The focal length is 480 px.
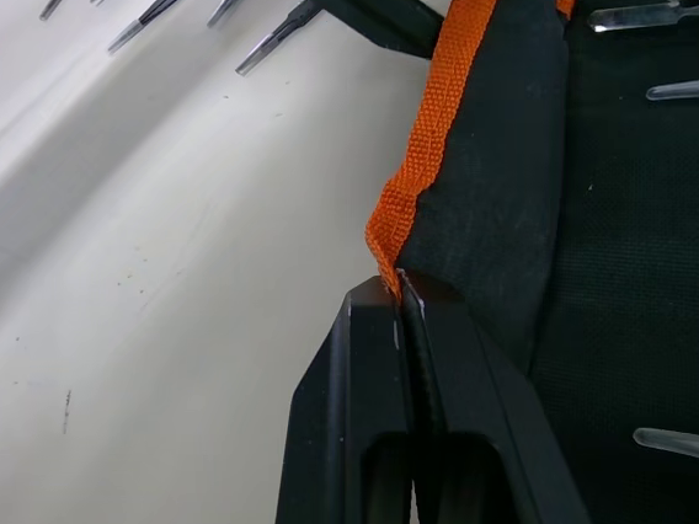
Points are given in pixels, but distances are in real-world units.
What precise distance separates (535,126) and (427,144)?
3.7 centimetres

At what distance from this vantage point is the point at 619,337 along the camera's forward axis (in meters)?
0.114

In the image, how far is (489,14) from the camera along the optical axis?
0.423ft

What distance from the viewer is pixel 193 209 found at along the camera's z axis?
18.8 centimetres

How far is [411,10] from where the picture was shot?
0.483ft

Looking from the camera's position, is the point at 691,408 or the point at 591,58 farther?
the point at 591,58

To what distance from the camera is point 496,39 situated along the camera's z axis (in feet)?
0.435

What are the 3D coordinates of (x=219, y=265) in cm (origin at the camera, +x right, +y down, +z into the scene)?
(-4.6, 0.1, 17.0)

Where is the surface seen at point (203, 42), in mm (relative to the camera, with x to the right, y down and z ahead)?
(-76, -115, 248)

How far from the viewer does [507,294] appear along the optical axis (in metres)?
0.114

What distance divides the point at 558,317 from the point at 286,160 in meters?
0.113

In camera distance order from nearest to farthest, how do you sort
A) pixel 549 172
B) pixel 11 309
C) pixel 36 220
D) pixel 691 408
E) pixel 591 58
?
pixel 691 408 < pixel 549 172 < pixel 591 58 < pixel 11 309 < pixel 36 220

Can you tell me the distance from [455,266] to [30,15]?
415 mm

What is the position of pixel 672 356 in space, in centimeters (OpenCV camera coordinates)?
(7.4, 2.2, 11.0)

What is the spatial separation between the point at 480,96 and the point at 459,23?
21 mm

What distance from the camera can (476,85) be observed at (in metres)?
0.125

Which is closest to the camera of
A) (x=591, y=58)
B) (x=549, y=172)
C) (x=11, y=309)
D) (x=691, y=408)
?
(x=691, y=408)

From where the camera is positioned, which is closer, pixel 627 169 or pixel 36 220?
pixel 627 169

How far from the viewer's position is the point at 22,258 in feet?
0.683

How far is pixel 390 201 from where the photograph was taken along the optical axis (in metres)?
0.107

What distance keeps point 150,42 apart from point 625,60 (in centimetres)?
24.1

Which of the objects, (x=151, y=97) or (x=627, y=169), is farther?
(x=151, y=97)

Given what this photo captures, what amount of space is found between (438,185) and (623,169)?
5.9cm
